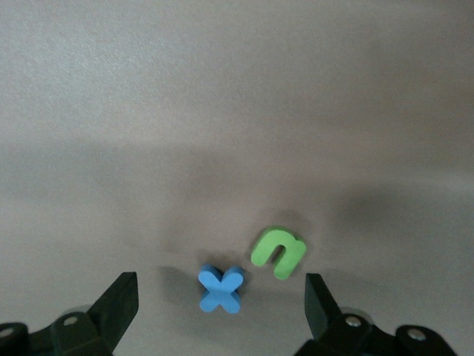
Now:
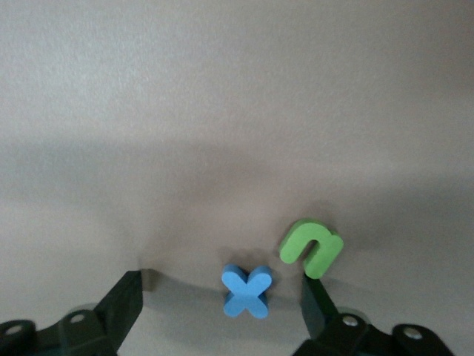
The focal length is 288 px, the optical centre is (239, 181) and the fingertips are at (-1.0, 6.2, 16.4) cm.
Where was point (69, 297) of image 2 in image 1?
[65, 295]
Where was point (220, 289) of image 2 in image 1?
[197, 287]
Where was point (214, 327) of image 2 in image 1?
[191, 321]
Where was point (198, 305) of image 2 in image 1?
[178, 301]
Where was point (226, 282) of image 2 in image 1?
[202, 280]
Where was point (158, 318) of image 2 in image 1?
[141, 313]
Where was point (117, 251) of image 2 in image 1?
[113, 251]
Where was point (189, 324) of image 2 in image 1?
[168, 319]
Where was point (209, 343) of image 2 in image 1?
[187, 336]
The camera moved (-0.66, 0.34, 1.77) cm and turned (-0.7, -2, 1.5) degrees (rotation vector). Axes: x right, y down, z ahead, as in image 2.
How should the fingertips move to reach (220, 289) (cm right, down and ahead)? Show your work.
In image 1: (197, 287)
Lens distortion: small
Without the rotation = (197, 287) rotated by (0.7, 2, -1.5) degrees = (210, 283)
Parallax in x = 210 - 220 = -10 px
Pixels from centre = 210 - 239 = -29 px
Depth = (focal length * move right - pixels from centre * move ahead) / parallax = (288 * (-0.66) - (-29) * 1.77) / (-10) = (-190.08 - (-51.33)) / (-10) = -138.75 / (-10) = 13.9 cm
Right of the camera = (x - centre x) * depth / focal length = (220 - 239) * 13.9 / 288 = -0.9 cm
Down from the camera = (y - centre y) * depth / focal length = (289 - 181) * 13.9 / 288 = 5.2 cm
From the fingertips = (right, down, depth) - fingertips = (-0.9, 5.2, 13.9) - (-1.0, 6.2, 16.4) = (0.1, -1.0, -2.5) cm
Between the fingers? maybe
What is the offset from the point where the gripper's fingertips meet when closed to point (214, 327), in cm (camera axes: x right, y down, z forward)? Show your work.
In image 1: (191, 321)
Lens distortion: small
Without the rotation = (191, 321) rotated by (0.7, 2, -1.5) degrees = (205, 317)
Parallax in y = 317 - 327 = -10 px
Pixels from centre = 317 - 181 = 136 px
Depth = (focal length * move down - pixels from centre * move ahead) / parallax = (288 * 0.34 - 136 * 1.77) / (-10) = (97.92 - 240.72) / (-10) = -142.8 / (-10) = 14.3 cm
Right of the camera = (x - centre x) * depth / focal length = (214 - 239) * 14.3 / 288 = -1.2 cm
Down from the camera = (y - centre y) * depth / focal length = (327 - 181) * 14.3 / 288 = 7.2 cm
From the fingertips = (right, down, depth) - fingertips = (-1.2, 7.2, 14.3) - (-1.0, 6.2, 16.4) = (-0.2, 1.0, -2.1) cm
Between the fingers? yes
